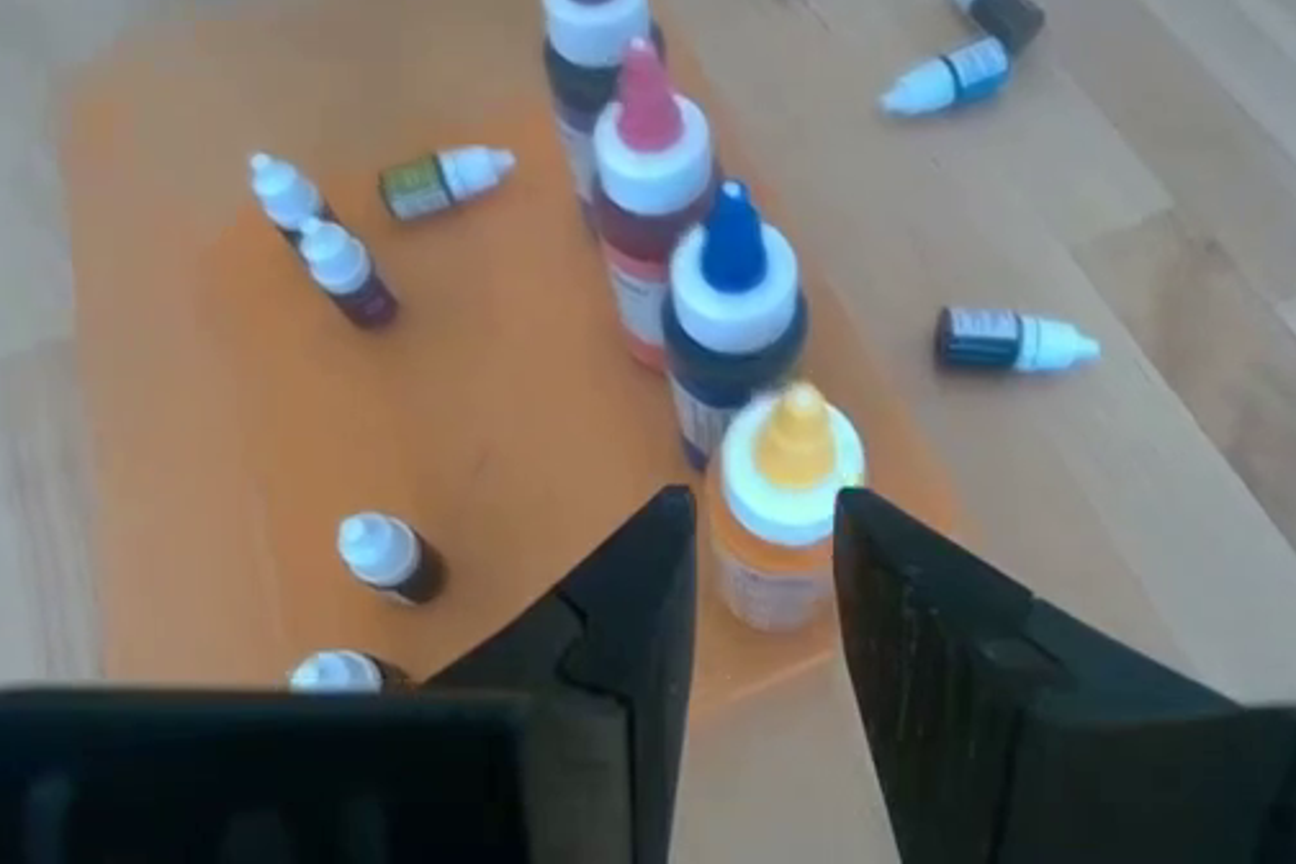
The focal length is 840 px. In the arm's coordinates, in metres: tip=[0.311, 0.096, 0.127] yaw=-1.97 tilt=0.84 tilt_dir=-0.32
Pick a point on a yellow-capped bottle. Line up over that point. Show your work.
Yellow-capped bottle: pixel (788, 461)
Where the gripper would land: (773, 693)
Gap right in the picture ≈ 0.004 m
Gap up in the picture ≈ 0.028 m
Picture right, in the arm's axes = (cos(yaw), sin(yaw)) = (cos(-1.97), sin(-1.97)) = (-0.389, -0.921)
Picture up, in the arm's axes = (-sin(yaw), cos(yaw)) = (0.921, -0.389)
Move = gap right · picture right + gap up · picture up = 0.004 · (-0.389, -0.921) + 0.028 · (0.921, -0.389) = (0.024, -0.015) m
Goal = tip + move = (0.311, 0.096) + (0.024, -0.015) = (0.335, 0.081) m
Distance to move = √(0.024² + (-0.015)²) = 0.028 m
Lined up already (within 0.02 m)? 0.028 ≥ 0.02, so no
